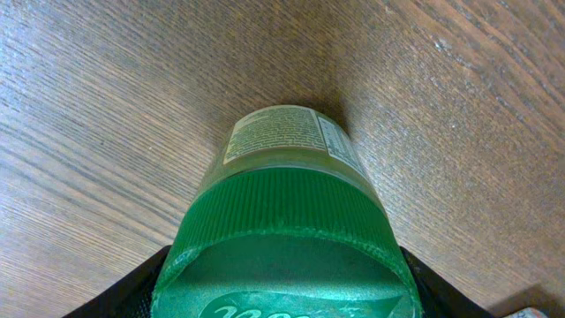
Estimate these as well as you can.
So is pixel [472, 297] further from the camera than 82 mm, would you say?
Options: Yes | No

Yes

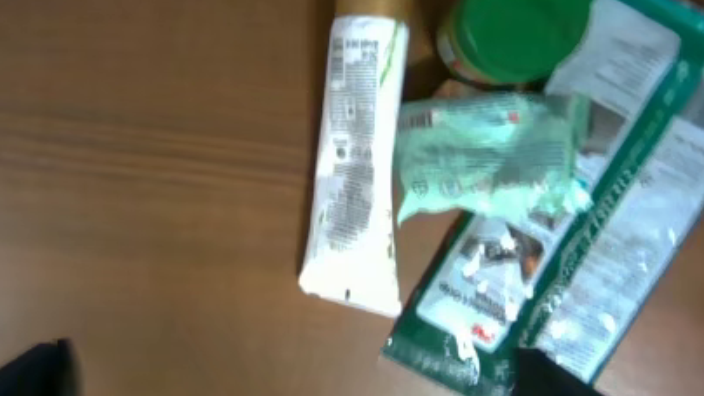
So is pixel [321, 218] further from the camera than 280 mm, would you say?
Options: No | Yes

Yes

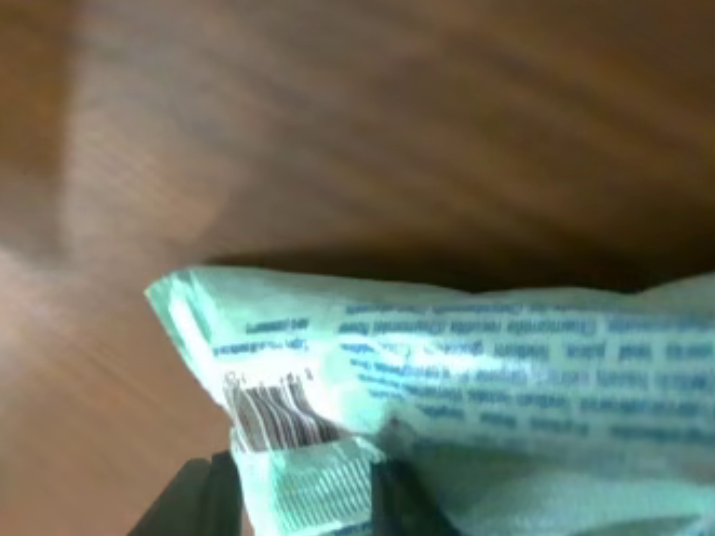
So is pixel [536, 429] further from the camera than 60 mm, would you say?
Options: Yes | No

Yes

